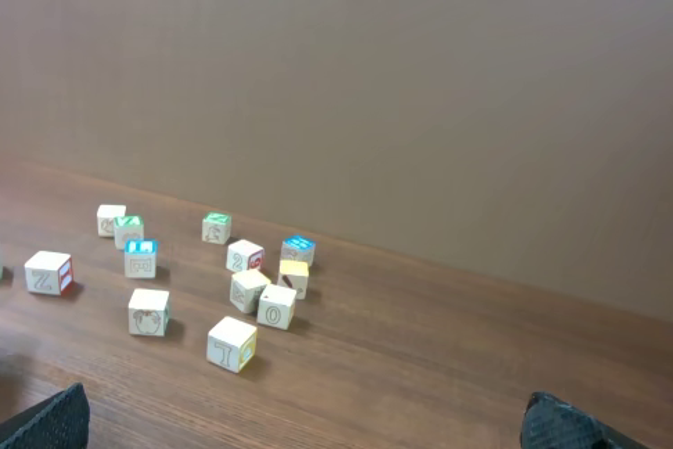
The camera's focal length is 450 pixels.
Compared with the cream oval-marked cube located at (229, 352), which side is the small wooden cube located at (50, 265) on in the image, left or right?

left

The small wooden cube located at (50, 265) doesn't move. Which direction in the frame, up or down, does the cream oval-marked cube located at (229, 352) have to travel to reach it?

up

